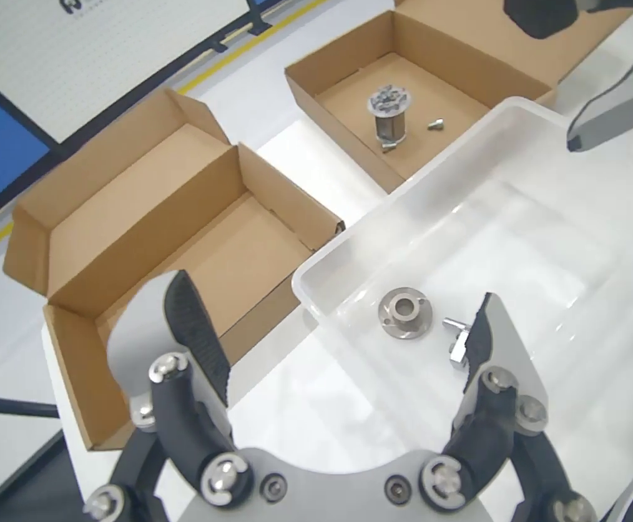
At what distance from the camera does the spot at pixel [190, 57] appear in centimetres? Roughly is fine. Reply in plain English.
Seen from the camera, the spot at pixel [190, 57] lies at a depth of 171 cm.
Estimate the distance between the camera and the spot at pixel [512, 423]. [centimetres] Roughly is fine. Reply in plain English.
The distance between the camera and the spot at pixel [512, 423] comes out to 7 cm.
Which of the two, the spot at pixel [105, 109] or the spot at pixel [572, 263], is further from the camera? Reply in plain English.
Between the spot at pixel [105, 109] and the spot at pixel [572, 263], the object deeper in the scene is the spot at pixel [105, 109].
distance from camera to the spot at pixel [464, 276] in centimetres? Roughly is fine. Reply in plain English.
The spot at pixel [464, 276] sits 32 cm from the camera.
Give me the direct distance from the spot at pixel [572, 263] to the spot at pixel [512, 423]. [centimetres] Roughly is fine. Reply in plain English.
The spot at pixel [512, 423] lies at a distance from the spot at pixel [572, 263] of about 32 cm.
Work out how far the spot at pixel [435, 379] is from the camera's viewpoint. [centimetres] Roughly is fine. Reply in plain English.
The camera is separated from the spot at pixel [435, 379] by 28 cm.
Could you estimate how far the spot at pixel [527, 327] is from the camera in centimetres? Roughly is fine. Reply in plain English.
The camera sees the spot at pixel [527, 327] at a depth of 28 cm.
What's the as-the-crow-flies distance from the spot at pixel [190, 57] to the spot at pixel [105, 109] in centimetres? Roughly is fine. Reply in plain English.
The straight-line distance between the spot at pixel [190, 57] and the spot at pixel [105, 109] is 54 cm.
